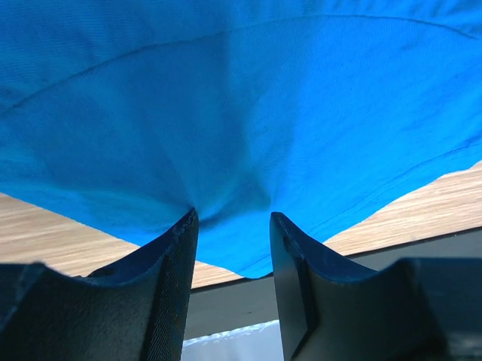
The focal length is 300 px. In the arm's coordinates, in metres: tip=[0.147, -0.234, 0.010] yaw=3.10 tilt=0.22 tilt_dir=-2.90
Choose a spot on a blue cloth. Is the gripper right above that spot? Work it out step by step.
Blue cloth: pixel (241, 113)
Spot straight below the gripper: (233, 210)
Offset right in the picture: about 0.004 m
Offset up in the picture: about 0.058 m
Picture right, in the arm's axes = (cos(yaw), sin(yaw)) = (cos(3.10), sin(3.10)) = (-0.999, 0.042)
Picture up, in the arm's axes = (-sin(yaw), cos(yaw)) = (-0.042, -0.999)
Move = offset right * picture right + offset up * picture up = 0.004 * (-0.999, 0.042) + 0.058 * (-0.042, -0.999) = (-0.006, -0.058) m
New position = tip + move = (0.147, -0.234) + (-0.006, -0.058) = (0.141, -0.292) m
Length of the move = sqrt((-0.006)^2 + (-0.058)^2) = 0.058 m
Lined up (within 0.02 m)? 0.058 >= 0.02, so no
